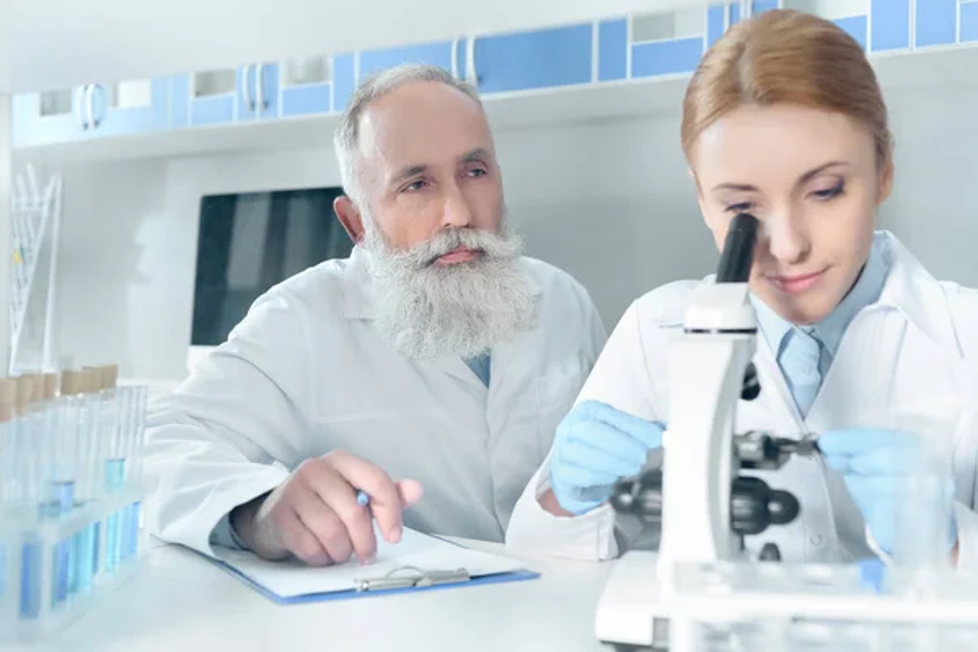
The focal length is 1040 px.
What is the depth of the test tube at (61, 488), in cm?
66.7
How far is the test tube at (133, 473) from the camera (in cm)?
79.7
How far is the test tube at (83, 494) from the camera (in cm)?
69.6
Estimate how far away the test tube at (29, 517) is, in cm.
63.4
